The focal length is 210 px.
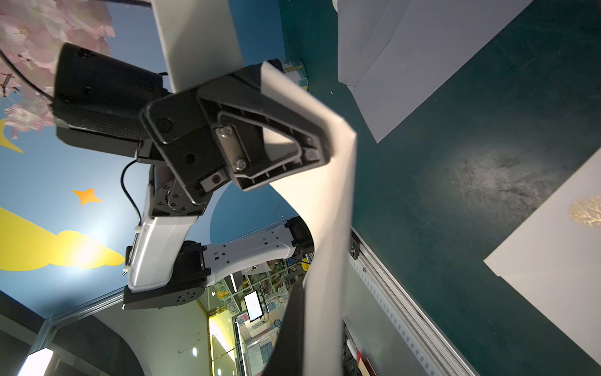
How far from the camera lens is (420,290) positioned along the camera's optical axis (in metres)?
0.346

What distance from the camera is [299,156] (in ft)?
0.355

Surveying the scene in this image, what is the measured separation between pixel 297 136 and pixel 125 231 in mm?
836

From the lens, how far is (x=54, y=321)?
2.378 feet

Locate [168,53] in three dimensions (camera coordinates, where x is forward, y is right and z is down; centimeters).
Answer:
(11.6, -7.3, -6.3)

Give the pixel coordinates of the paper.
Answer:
(328, 228)

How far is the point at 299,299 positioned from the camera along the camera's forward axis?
3.17 inches

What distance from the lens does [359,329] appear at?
675mm

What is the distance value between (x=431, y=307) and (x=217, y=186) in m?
0.375

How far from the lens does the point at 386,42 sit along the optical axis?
0.268 meters

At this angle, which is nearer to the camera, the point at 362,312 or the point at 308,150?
the point at 308,150

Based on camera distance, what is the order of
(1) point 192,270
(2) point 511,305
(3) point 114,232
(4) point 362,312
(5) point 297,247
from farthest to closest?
(3) point 114,232 > (4) point 362,312 > (5) point 297,247 > (1) point 192,270 > (2) point 511,305

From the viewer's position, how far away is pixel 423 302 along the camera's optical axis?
346 millimetres

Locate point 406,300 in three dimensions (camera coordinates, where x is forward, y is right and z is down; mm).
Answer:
(387, 194, 214)

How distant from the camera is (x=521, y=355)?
0.225m

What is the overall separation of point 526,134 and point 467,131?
0.044 meters

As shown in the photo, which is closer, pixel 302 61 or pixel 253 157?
pixel 253 157

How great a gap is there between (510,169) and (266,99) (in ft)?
0.718
